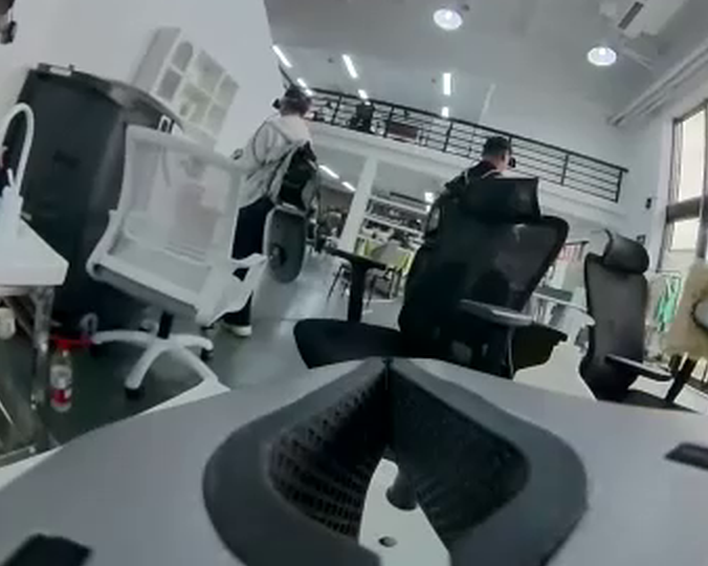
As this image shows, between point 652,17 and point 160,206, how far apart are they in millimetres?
5949

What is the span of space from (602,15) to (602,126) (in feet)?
7.313

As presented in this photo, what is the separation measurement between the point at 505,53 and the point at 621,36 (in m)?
2.207

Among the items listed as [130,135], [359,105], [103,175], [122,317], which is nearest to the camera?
[130,135]

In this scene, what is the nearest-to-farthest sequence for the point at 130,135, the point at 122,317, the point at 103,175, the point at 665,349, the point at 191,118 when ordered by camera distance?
the point at 130,135, the point at 103,175, the point at 122,317, the point at 191,118, the point at 665,349

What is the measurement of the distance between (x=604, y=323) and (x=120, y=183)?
2025mm

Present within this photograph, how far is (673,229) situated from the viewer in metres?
3.667

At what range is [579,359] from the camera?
34.6cm

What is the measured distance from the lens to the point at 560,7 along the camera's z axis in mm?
3362

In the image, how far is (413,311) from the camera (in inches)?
47.16

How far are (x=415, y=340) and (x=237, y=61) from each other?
3310 mm

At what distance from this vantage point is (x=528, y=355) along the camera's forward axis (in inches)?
42.39

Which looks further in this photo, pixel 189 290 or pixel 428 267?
pixel 428 267

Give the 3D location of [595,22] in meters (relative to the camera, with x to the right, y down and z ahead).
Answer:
(4.152, -4.218, 3.254)

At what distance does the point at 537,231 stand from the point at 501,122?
5.586 metres

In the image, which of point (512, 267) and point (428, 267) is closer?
point (512, 267)

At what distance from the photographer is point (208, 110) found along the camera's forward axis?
101.89 inches

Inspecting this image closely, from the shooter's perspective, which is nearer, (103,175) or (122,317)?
(103,175)

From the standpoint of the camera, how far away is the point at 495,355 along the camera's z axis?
0.740 metres

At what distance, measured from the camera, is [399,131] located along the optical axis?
18.852ft

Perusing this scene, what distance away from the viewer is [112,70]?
1.698 meters

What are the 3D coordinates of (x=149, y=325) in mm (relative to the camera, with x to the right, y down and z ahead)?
(-957, 238, 1412)

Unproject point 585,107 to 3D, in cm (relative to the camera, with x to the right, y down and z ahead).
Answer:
(463.3, -326.5, 465.3)
